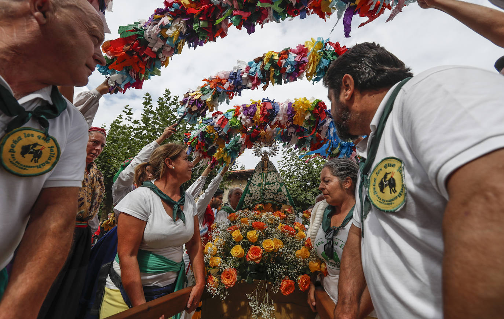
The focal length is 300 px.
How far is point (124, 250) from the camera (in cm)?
137.3
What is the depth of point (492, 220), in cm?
51.3
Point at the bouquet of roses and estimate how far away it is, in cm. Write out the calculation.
Location: (259, 255)
Endpoints: (205, 258), (314, 253)
Size in the image = sqrt((314 - 205)^2 + (258 - 253)^2) = 109 px
Actual size: about 65.4 cm
Distance from the camera = focal length * actual size / size in the image = 300 * 65.4 / 109 = 180.0 cm
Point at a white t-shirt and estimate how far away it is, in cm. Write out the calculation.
Location: (158, 231)
Endpoints: (153, 192), (162, 285)
Size in the image = sqrt((162 - 153)^2 + (285 - 192)^2) = 93 px
Actual size: about 47.1 cm
Distance from the camera = focal length * actual size / size in the image = 300 * 47.1 / 93 = 151.9 cm
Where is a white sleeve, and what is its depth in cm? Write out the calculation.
Location: (71, 156)
Endpoints: (62, 186), (81, 115)
Size in the image = sqrt((81 - 62)^2 + (186 - 115)^2) = 73 px
Actual size: about 20.1 cm
Distance from the camera = focal length * actual size / size in the image = 300 * 20.1 / 73 = 82.6 cm
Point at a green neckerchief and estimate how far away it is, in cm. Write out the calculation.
Location: (372, 154)
Endpoints: (363, 235), (402, 80)
Size in the image = sqrt((402 - 363)^2 + (235 - 80)^2) = 160 px
Actual size: about 45.0 cm
Distance from the camera = focal length * actual size / size in the image = 300 * 45.0 / 160 = 84.4 cm
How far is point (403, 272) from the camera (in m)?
0.679
